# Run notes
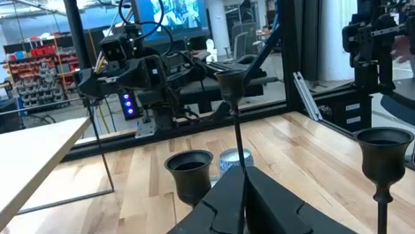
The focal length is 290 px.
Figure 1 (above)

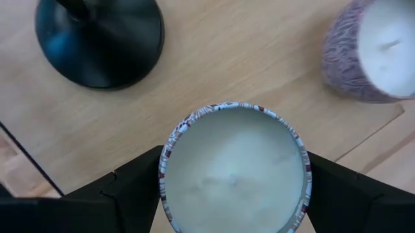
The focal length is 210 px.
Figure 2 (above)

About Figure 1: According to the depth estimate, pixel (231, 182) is 9 cm from the camera.
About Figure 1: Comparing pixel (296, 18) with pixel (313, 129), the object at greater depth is pixel (296, 18).
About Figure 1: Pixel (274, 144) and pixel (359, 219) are 25 cm apart.
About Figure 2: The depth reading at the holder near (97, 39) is 11 cm.
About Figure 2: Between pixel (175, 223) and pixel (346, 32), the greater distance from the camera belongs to pixel (346, 32).
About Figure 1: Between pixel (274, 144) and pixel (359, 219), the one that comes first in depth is pixel (359, 219).
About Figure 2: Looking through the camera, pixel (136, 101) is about 13 cm away.
